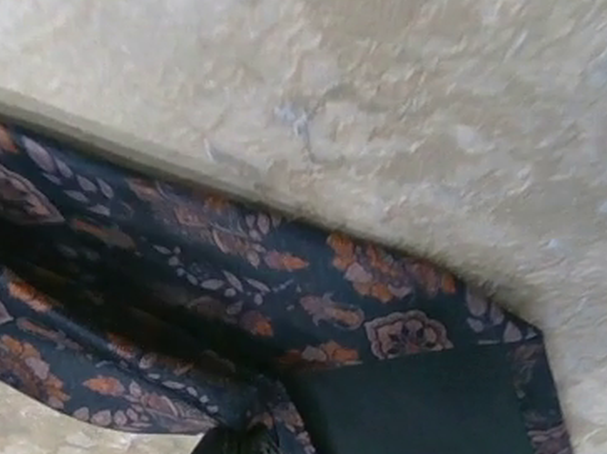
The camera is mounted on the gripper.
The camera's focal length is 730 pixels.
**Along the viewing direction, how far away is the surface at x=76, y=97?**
about 13 cm

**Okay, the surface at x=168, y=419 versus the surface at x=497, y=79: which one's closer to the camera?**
the surface at x=497, y=79

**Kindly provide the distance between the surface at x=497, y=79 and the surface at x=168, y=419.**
about 10 cm

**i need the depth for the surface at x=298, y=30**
about 11 cm

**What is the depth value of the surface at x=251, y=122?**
about 13 cm

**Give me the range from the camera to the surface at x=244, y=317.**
about 15 cm

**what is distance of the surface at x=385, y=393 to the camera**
about 16 cm

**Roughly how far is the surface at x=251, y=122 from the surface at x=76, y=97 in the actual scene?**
about 3 cm

